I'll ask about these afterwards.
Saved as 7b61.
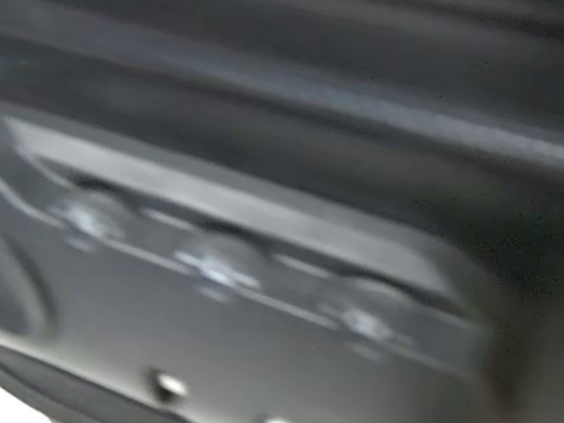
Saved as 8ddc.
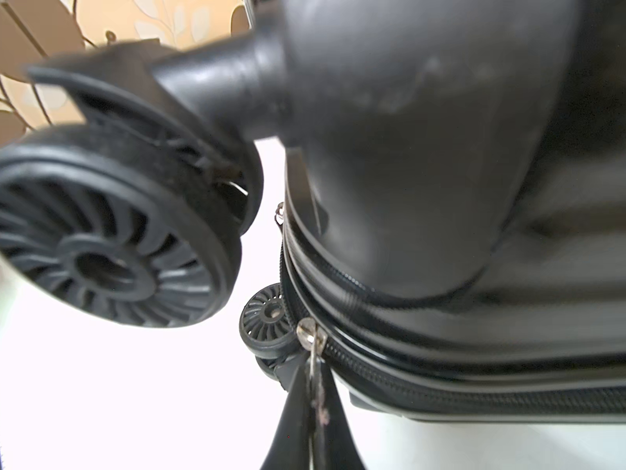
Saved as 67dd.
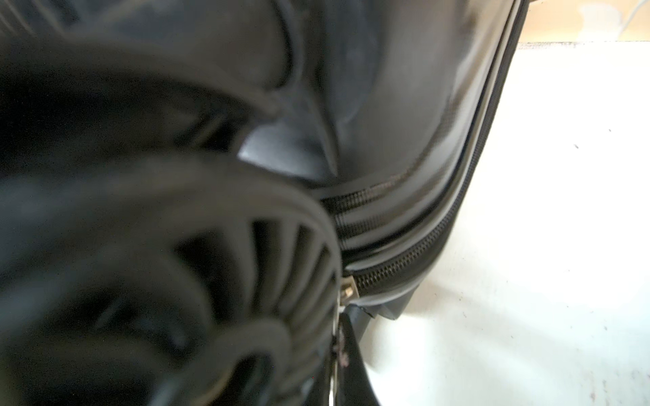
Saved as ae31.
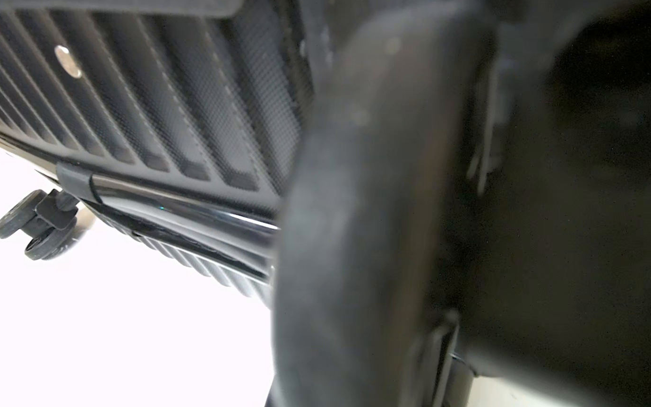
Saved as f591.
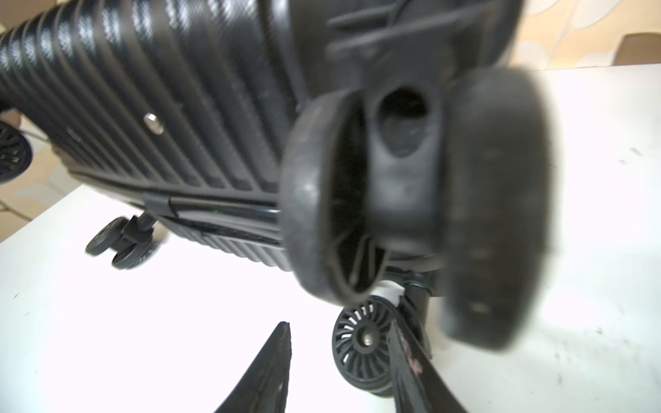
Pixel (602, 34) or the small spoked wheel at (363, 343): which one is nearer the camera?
The small spoked wheel at (363, 343).

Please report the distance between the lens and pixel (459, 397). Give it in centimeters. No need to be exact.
16 centimetres.

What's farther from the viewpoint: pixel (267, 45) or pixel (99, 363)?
Pixel (99, 363).

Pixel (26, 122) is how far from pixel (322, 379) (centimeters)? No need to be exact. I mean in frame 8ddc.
71 centimetres.

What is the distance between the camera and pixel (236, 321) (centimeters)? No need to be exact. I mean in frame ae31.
21 centimetres.

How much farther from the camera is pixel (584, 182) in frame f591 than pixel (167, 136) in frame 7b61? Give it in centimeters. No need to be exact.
17 centimetres.

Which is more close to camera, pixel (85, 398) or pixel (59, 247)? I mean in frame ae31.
Pixel (85, 398).

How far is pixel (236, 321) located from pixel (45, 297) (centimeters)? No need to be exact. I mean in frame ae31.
19 centimetres.

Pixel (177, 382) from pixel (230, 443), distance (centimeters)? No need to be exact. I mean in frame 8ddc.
6 centimetres.

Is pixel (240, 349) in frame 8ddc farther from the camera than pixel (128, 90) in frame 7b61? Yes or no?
Yes.

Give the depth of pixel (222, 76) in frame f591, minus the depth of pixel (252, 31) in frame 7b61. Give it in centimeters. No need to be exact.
3 centimetres.

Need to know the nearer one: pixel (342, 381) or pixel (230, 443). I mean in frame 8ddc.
Pixel (342, 381).

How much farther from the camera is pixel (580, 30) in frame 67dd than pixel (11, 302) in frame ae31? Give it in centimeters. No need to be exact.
10 centimetres.

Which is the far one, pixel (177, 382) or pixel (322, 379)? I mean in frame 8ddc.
Pixel (177, 382).

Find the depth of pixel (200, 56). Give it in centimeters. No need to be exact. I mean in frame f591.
9 centimetres.

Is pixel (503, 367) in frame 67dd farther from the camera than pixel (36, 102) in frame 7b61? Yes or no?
Yes.

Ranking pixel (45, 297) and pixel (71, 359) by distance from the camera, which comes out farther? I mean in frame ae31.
Pixel (45, 297).

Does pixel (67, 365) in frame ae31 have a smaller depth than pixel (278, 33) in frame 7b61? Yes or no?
No.

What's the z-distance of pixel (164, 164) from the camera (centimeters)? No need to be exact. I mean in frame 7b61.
7 centimetres.

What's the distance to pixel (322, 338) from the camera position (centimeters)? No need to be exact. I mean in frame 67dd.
8 centimetres.

